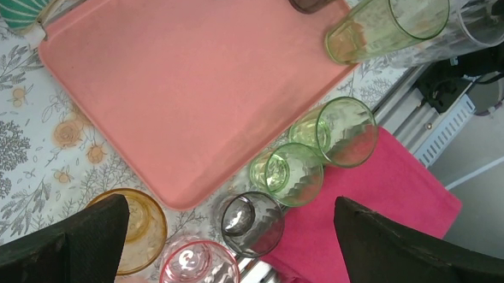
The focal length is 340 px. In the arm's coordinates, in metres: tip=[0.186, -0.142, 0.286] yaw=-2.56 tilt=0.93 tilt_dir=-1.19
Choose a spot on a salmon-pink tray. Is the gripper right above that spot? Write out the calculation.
Salmon-pink tray: at (189, 78)
Where the gripper would land: (172, 183)
Gap right in the image ≈ 0.019 m
Gap up in the image ≈ 0.133 m
Image right, in the arm's axes = (cos(yaw), sin(yaw)) = (cos(-2.56), sin(-2.56)) = (-0.836, -0.549)
Image up, in the arm's axes = (-sin(yaw), cos(yaw)) = (0.549, -0.836)
Move = gap right × image right + gap up × image up = 0.019 × (-0.836, -0.549) + 0.133 × (0.549, -0.836) = (0.057, -0.122) m
Target = tip + move = (0.186, -0.142) + (0.057, -0.122) = (0.243, -0.264) m
Length of the move = √(0.057² + (-0.122)²) = 0.135 m
Lined up (within 0.02 m)? 0.135 ≥ 0.02, so no
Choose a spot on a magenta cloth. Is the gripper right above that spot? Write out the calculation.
Magenta cloth: at (393, 185)
Where the gripper would land: (172, 183)
Gap right in the image ≈ 0.300 m
Gap up in the image ≈ -0.003 m
Image right, in the arm's axes = (cos(yaw), sin(yaw)) = (cos(-2.56), sin(-2.56)) = (-0.836, -0.549)
Image up, in the arm's axes = (-sin(yaw), cos(yaw)) = (0.549, -0.836)
Move = gap right × image right + gap up × image up = 0.300 × (-0.836, -0.549) + (-0.003) × (0.549, -0.836) = (-0.252, -0.162) m
Target = tip + move = (0.186, -0.142) + (-0.252, -0.162) = (-0.066, -0.304) m
Length of the move = √((-0.252)² + (-0.162)²) = 0.300 m
Lined up (within 0.02 m)? 0.300 ≥ 0.02, so no
